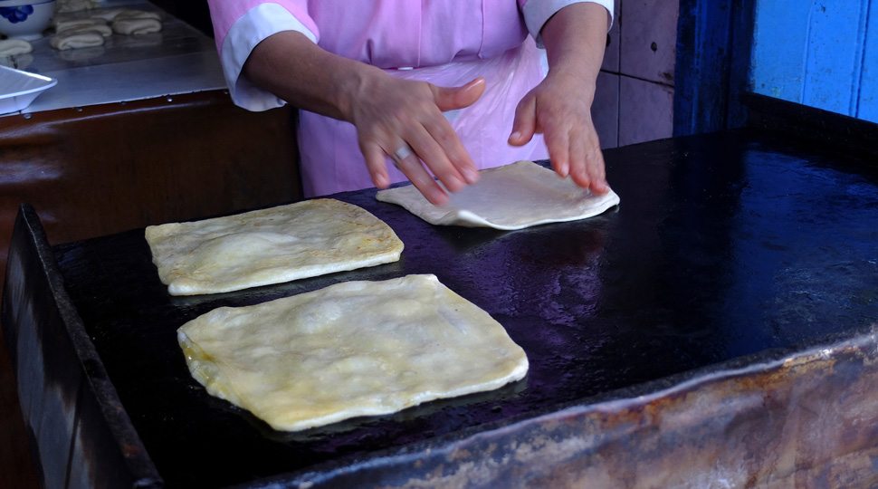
The distance between the lens and the cooked flatbread located at (x=348, y=351) is 1135 mm.
